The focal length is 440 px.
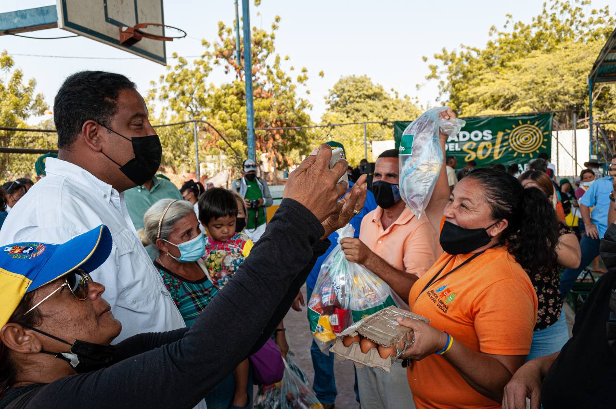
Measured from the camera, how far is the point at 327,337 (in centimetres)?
228

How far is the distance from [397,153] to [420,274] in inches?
34.7

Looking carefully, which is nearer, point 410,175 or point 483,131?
point 410,175

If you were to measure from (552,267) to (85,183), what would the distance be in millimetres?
2229

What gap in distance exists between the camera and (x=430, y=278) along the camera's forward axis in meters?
2.01

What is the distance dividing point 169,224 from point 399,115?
38.0 m

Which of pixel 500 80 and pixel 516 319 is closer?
pixel 516 319

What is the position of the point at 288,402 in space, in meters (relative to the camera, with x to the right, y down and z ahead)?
(-0.12, 1.24, 2.74)

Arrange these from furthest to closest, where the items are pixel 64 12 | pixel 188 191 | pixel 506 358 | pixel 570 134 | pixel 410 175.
pixel 570 134 > pixel 188 191 > pixel 64 12 > pixel 410 175 > pixel 506 358

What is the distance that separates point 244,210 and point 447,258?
2.41 metres

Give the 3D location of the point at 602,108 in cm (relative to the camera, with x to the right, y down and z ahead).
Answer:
(1380, -450, 2048)

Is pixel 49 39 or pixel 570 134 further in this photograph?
pixel 570 134

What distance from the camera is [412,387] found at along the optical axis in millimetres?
1933

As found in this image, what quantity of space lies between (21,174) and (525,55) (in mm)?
24013

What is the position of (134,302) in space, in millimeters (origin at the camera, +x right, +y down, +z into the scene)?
(-609, 346, 1537)

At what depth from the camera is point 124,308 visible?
5.03ft

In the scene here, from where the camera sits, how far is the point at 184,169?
17.1 m

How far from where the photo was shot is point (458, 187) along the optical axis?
204 cm

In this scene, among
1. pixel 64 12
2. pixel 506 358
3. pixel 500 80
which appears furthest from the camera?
pixel 500 80

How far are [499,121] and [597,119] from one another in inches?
517

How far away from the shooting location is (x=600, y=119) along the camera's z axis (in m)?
19.2

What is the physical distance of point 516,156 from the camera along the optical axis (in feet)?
33.2

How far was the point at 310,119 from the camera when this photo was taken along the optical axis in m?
20.1
